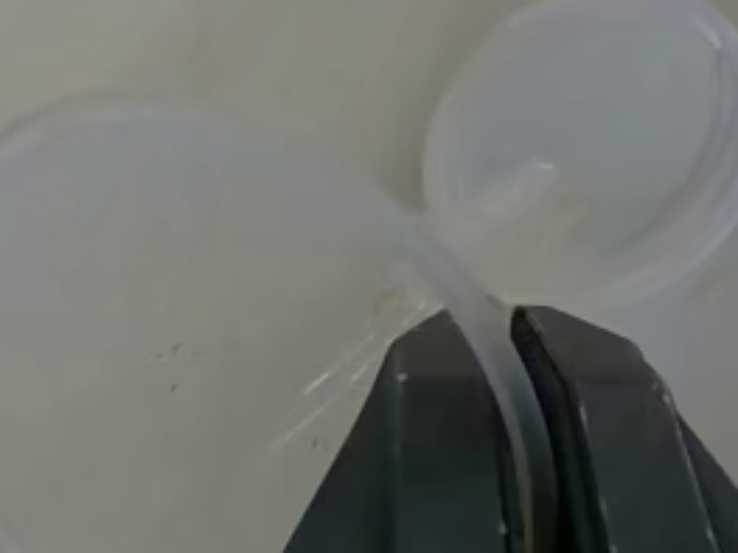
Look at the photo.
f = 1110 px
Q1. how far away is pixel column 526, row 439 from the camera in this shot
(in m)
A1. 0.08

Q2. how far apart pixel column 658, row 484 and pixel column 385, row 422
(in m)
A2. 0.02

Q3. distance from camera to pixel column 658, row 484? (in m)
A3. 0.07

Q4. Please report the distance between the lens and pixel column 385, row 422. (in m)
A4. 0.07

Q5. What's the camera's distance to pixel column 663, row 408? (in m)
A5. 0.07

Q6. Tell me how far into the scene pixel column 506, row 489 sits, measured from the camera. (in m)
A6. 0.07

